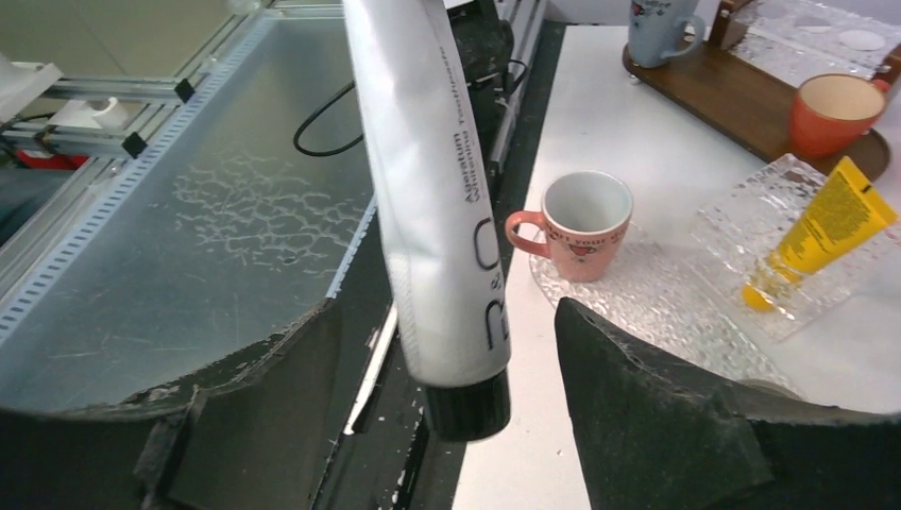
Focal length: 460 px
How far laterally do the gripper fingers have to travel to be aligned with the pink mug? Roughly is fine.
right: 113 millimetres
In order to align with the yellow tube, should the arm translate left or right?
right
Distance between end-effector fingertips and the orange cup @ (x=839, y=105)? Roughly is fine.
about 436 millimetres
